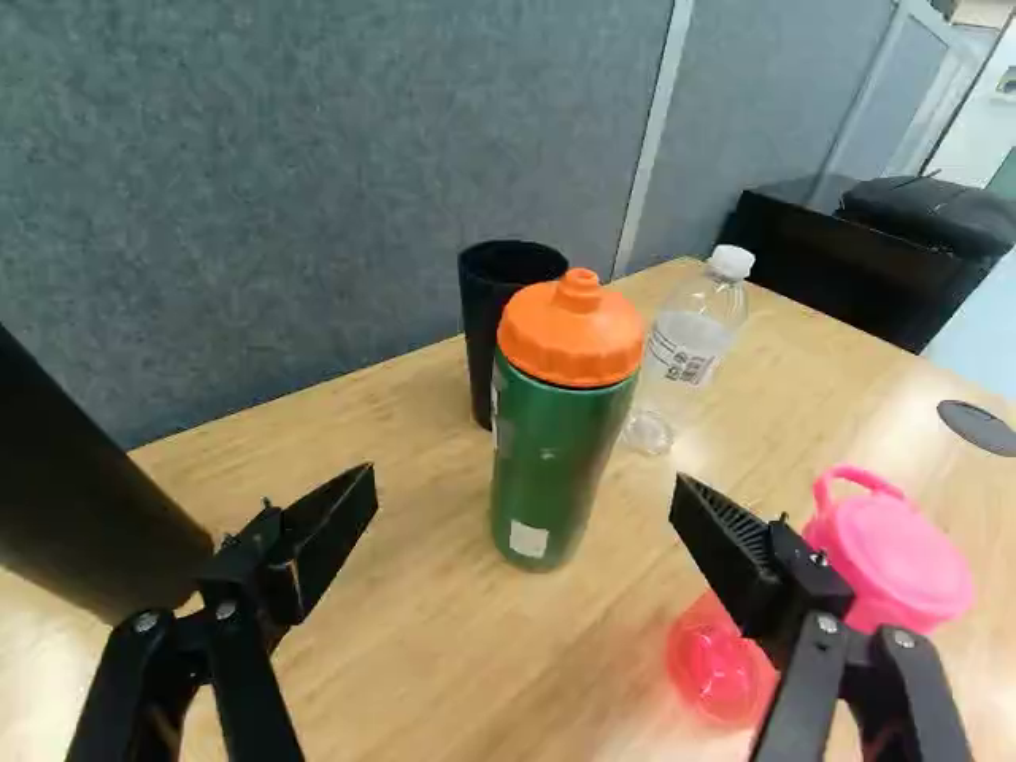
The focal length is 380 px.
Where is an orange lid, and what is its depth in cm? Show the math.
Location: (572, 337)
Edge pixels: (497, 328), (643, 328)
Size in pixels = 643 - 497 = 146 px
Actual size ≈ 6.6 cm
Distance = focal length × actual size / size in pixels = 380 × 6.6 / 146 = 17.2 cm
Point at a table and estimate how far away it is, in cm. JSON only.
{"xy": [429, 635], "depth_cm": 25.2}
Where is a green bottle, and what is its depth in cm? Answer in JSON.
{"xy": [556, 453], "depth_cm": 18.7}
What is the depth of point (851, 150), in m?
1.080
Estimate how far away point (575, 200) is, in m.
0.542
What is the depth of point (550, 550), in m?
0.258
